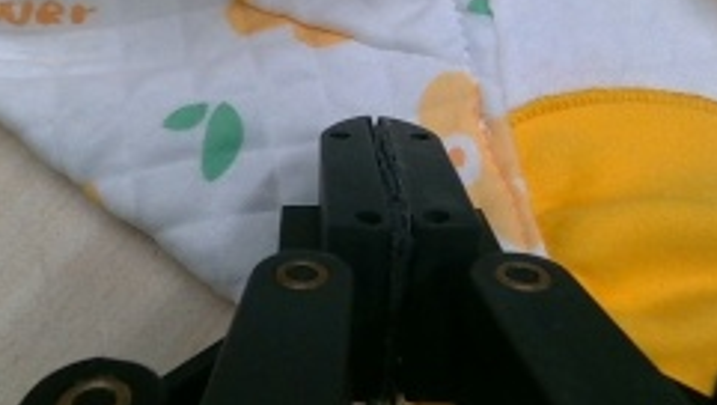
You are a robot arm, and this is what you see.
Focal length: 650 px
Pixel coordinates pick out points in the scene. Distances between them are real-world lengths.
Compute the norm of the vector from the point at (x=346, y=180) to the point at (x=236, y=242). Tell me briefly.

Around 0.8 inches.

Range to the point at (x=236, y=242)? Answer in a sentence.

The depth is 3.6 inches.

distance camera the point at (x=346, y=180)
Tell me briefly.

Roughly 3.3 inches from the viewpoint.

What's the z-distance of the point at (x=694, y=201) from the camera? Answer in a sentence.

That's 4.0 inches.

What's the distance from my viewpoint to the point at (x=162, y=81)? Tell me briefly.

Maybe 3.8 inches.

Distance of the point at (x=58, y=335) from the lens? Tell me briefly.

About 4.0 inches.

